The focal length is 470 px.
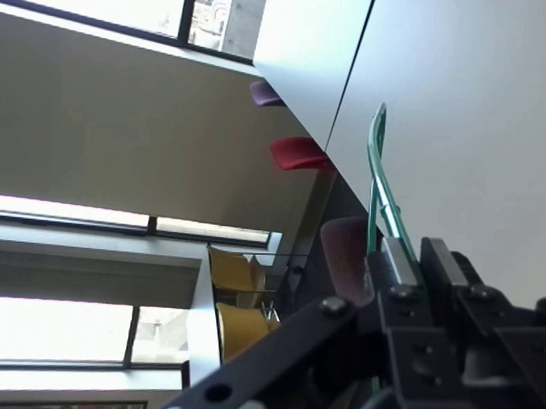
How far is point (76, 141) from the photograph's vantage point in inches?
126.73

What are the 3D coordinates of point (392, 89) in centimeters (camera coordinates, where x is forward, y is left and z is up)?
(111.6, -28.7, 27.5)

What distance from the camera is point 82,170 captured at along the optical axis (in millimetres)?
3311

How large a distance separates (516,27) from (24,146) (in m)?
3.12

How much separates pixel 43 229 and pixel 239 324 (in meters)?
1.97

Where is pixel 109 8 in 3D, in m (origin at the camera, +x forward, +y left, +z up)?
(3.117, 1.009, 1.229)

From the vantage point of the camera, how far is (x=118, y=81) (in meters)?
3.09

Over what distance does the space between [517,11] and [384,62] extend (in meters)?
0.45

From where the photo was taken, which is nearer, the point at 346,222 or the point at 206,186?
the point at 346,222

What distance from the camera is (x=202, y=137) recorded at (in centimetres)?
334.4

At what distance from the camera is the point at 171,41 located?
3254 mm

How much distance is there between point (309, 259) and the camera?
3.56 meters

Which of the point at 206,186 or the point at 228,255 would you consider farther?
the point at 206,186

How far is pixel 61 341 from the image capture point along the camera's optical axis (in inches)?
170.63

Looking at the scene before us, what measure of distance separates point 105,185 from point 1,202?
85.8 centimetres

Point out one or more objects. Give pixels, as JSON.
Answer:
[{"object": "green plastic hanger", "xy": [392, 220]}]

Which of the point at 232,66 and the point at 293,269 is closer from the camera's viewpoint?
the point at 232,66

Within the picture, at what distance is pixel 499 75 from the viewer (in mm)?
759
